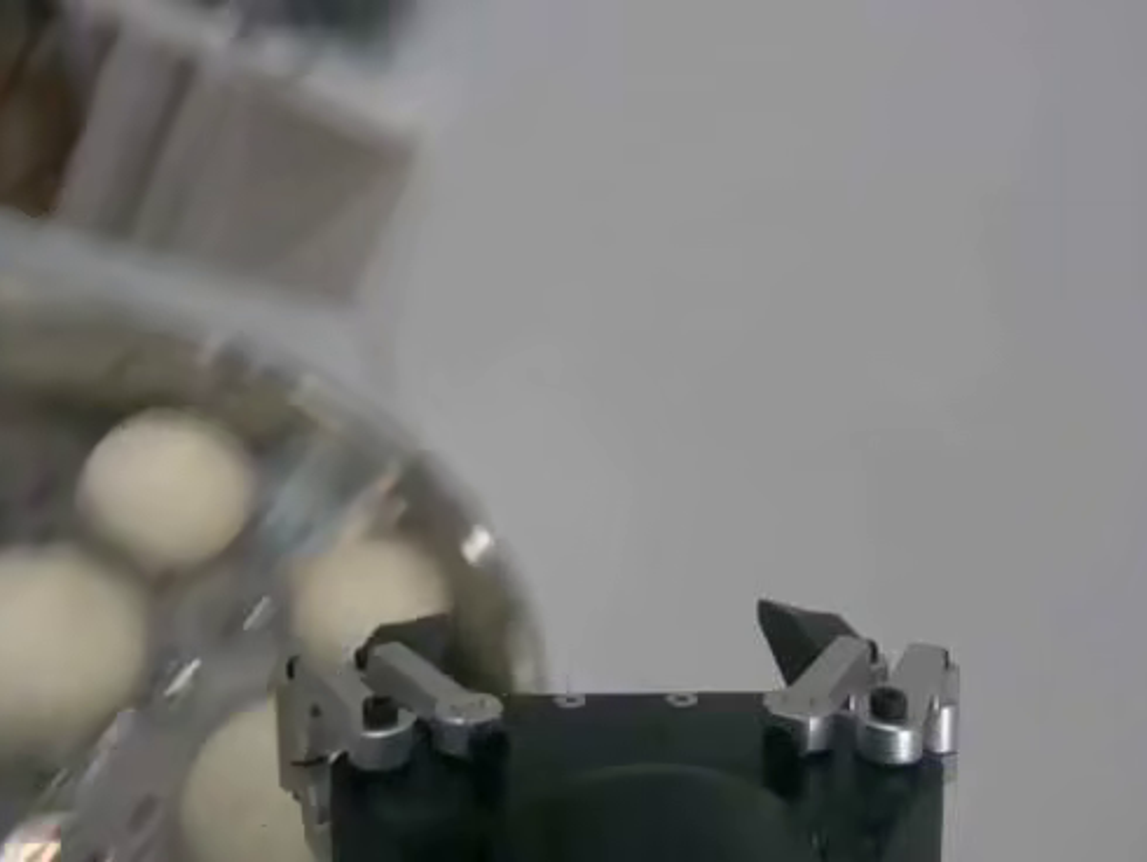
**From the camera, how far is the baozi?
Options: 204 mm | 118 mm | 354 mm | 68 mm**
354 mm

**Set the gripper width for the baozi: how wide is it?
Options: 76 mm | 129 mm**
76 mm

